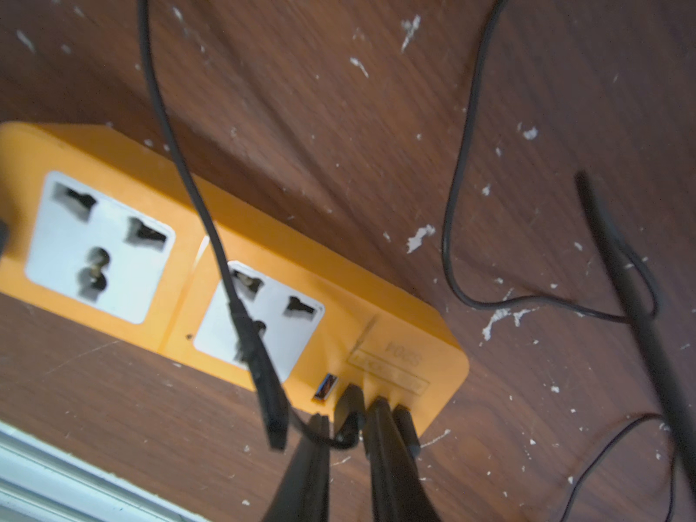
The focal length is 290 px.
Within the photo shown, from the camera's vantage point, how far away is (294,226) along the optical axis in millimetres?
118

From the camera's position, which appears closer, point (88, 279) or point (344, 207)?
point (88, 279)

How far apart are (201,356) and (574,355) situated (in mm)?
178

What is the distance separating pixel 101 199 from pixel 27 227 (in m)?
0.022

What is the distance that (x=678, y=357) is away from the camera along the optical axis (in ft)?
0.543

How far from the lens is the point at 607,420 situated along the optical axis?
17.6cm

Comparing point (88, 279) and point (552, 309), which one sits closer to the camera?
point (88, 279)

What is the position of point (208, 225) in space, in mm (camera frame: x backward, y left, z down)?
(-77, 38, -9)

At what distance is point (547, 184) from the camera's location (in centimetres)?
12.5

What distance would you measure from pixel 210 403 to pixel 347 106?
0.469 ft

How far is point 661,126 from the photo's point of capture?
0.123 meters

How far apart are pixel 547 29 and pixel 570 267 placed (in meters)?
0.091

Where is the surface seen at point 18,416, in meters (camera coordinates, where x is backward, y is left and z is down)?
(-0.134, 0.161, 0.070)

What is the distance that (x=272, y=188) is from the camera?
0.368 feet

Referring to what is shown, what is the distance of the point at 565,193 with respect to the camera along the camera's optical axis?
0.127m

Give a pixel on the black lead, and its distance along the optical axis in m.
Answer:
(199, 199), 0.080 m

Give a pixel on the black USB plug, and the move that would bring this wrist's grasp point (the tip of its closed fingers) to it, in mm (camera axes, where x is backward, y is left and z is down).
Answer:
(349, 401), offset (-6, -4, -6)

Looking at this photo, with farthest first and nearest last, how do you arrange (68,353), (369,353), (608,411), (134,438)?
1. (608,411)
2. (134,438)
3. (68,353)
4. (369,353)

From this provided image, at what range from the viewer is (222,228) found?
8.5 centimetres
